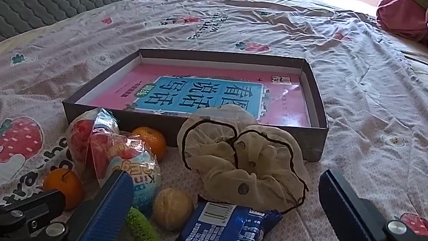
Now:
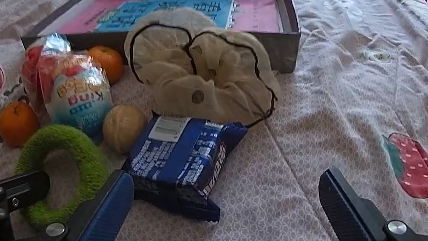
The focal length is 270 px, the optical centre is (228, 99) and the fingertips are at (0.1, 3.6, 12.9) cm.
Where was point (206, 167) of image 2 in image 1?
out of view
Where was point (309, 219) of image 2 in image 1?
out of view
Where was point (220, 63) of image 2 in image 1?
[259, 156]
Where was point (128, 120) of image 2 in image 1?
[178, 203]
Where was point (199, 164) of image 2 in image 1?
out of view
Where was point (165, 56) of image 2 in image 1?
[212, 148]
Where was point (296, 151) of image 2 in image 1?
[322, 233]
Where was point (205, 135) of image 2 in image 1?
[250, 222]
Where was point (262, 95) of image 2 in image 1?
[295, 186]
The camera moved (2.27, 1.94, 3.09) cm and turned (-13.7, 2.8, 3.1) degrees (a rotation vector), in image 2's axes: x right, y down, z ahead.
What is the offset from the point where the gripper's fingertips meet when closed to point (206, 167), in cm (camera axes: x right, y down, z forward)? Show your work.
Same point in image 1: out of view, so can't triangulate
Estimated depth ≈ 14.1 cm
Right of the camera = (x - centre x) × depth / focal length = (206 - 228) × 14.1 / 270 = -1.1 cm
Down from the camera = (y - centre y) × depth / focal length = (167 - 99) × 14.1 / 270 = 3.6 cm
From the fingertips = (right, down, depth) - fingertips = (-1.1, 3.6, 14.1) - (0.1, 3.6, 12.9) = (-1.2, 0.0, 1.2) cm
Would closing now pinch that exact spot? maybe
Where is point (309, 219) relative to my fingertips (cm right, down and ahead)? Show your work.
Same point in image 1: out of view, so can't triangulate
Estimated depth ≈ 13.8 cm
Right of the camera ≈ 4.6 cm
Down from the camera ≈ 6.8 cm
From the fingertips = (right, down, depth) - fingertips = (4.6, 6.8, 13.8) - (0.1, 3.6, 12.9) = (4.5, 3.2, 0.9) cm
Would closing now pinch that exact spot? no
